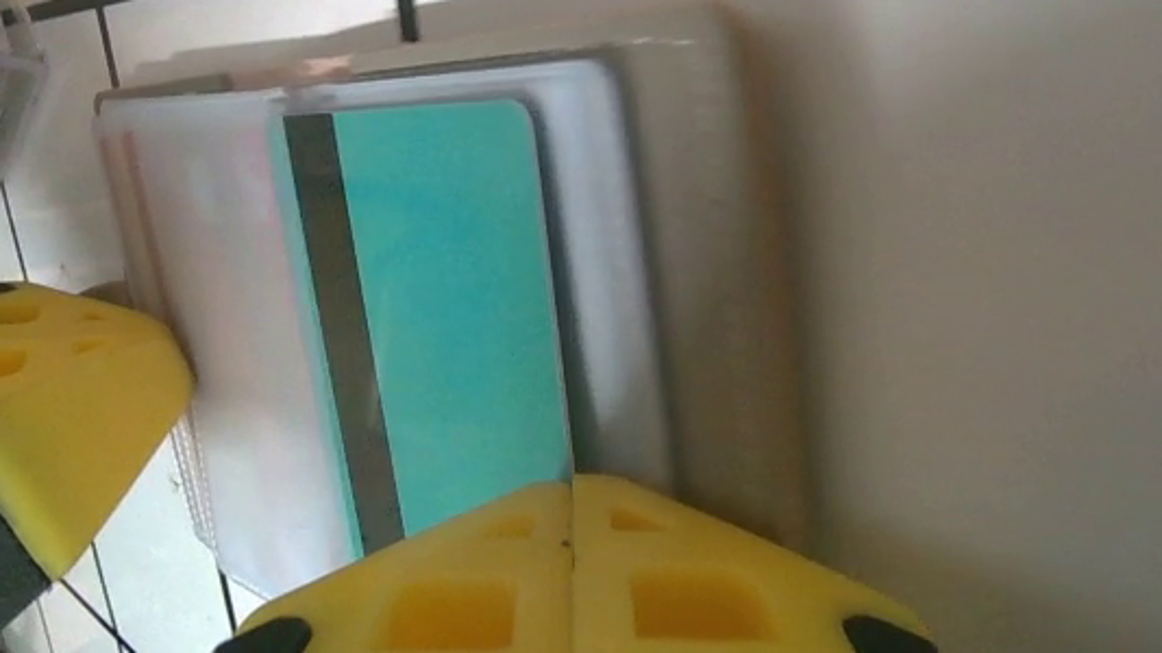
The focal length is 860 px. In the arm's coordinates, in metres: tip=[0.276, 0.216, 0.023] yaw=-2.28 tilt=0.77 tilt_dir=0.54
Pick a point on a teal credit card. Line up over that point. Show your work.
Teal credit card: at (412, 201)
Going straight down, the gripper lands at: (644, 478)
Gap right in the image ≈ -0.024 m
Gap up in the image ≈ 0.033 m
Image right, in the arm's axes = (cos(yaw), sin(yaw)) = (cos(-2.28), sin(-2.28)) = (-0.651, -0.759)
Image up, in the arm's axes = (-sin(yaw), cos(yaw)) = (0.759, -0.651)
Move = gap right × image right + gap up × image up = -0.024 × (-0.651, -0.759) + 0.033 × (0.759, -0.651) = (0.041, -0.003) m
Goal = tip + move = (0.276, 0.216) + (0.041, -0.003) = (0.317, 0.213) m
Length of the move = √(0.041² + (-0.003)²) = 0.041 m
Already lined up (within 0.02 m)? 0.041 ≥ 0.02, so no
